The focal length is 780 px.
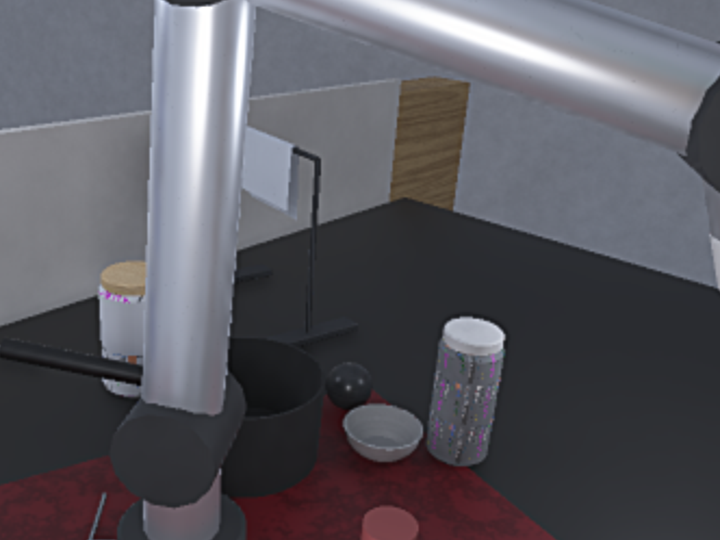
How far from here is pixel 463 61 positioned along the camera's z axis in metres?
0.48

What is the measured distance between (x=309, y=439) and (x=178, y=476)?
0.695 feet

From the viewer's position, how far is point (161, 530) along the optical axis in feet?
2.12

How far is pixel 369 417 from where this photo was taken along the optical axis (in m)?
0.90

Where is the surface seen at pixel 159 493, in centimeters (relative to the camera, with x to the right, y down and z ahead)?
(-16.1, 17.9, 61.3)

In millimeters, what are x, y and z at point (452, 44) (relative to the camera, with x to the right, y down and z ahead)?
(54, -134, 468)

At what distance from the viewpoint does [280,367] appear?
0.90m

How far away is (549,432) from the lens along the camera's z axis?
3.085ft

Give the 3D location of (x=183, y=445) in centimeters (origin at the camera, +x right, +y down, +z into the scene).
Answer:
(-13.7, 13.6, 59.3)

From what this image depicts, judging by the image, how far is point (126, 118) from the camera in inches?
46.89

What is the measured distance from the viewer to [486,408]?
83.1 cm

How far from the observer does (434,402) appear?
84.8 centimetres

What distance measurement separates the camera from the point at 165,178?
0.53 metres
